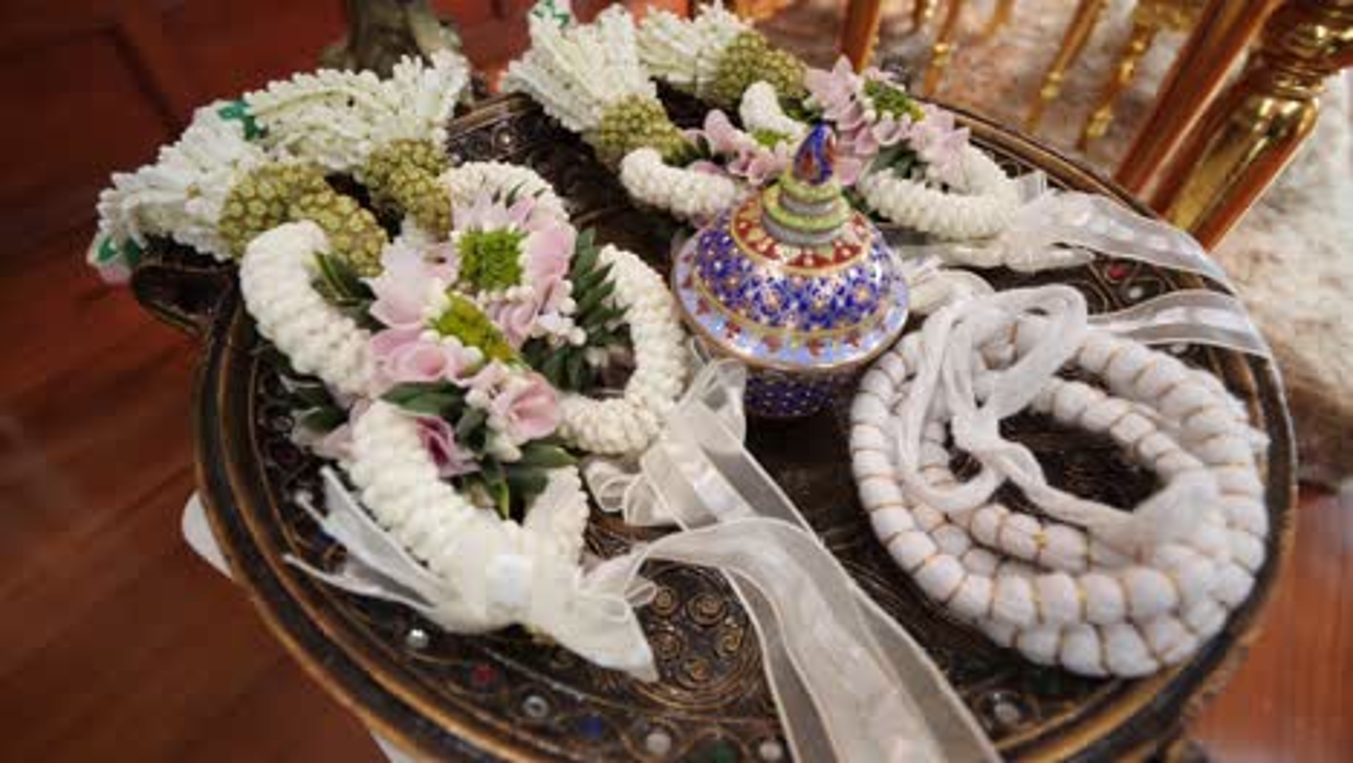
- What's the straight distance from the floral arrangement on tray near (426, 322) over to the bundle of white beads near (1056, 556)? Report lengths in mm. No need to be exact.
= 252
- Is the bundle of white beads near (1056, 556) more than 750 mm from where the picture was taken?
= No
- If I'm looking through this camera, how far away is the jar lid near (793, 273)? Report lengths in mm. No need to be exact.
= 383
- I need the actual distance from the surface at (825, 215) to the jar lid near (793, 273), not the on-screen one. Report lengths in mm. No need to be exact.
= 26
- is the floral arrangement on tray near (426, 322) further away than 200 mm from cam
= Yes
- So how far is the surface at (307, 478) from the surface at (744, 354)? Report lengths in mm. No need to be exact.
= 184
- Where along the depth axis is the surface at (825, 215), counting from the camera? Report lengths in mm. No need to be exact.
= 379
